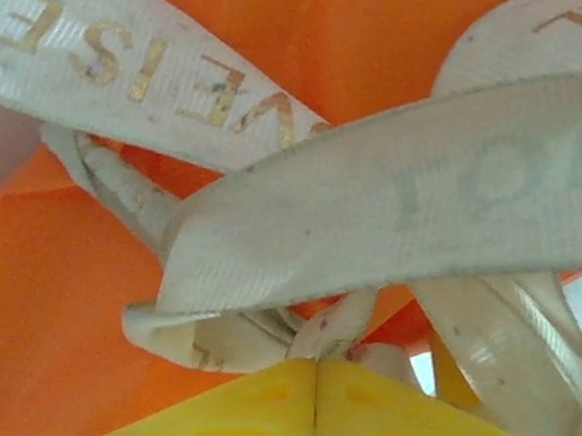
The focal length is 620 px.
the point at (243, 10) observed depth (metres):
0.088
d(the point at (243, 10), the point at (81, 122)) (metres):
0.028
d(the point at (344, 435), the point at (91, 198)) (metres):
0.059
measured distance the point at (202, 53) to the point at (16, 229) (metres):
0.046
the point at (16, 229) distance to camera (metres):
0.105
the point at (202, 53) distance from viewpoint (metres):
0.084
